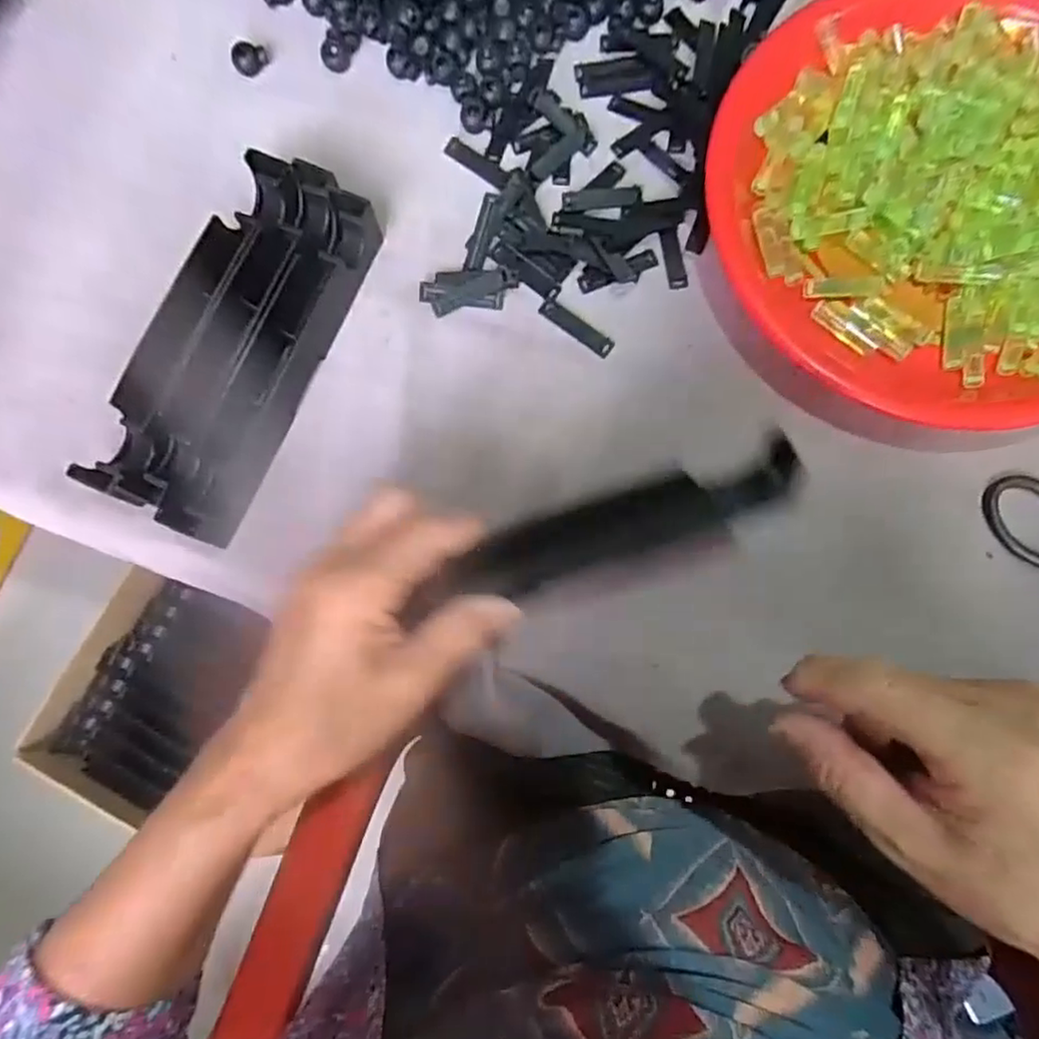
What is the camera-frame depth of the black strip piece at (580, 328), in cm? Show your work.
Opposite edges: (542, 302), (610, 351)
Physical size across the line of sight ~ 4.7 cm
Size in pixels = sqrt((610 - 542)**2 + (351 - 302)**2) = 84 px
Focal length ~ 630 px
Depth = focal length * physical size / size in pixels = 630 * 4.7 / 84 = 35.2 cm
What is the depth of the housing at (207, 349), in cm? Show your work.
Opposite edges: (325, 170), (148, 508)
Physical size across the line of sight ~ 20.4 cm
Size in pixels = sqrt((325 - 148)**2 + (508 - 170)**2) = 382 px
Depth = focal length * physical size / size in pixels = 630 * 20.4 / 382 = 33.6 cm
